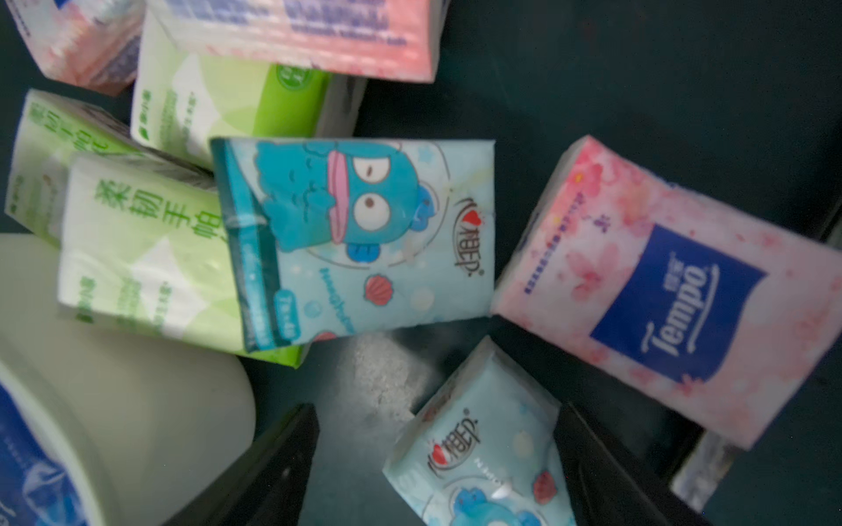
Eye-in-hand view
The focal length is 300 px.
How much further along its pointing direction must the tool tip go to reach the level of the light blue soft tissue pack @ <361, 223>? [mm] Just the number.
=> 12
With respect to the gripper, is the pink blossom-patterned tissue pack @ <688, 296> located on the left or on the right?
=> right
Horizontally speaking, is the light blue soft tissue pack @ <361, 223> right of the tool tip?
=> no
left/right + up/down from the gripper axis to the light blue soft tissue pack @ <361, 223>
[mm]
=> left: 23, up: 60
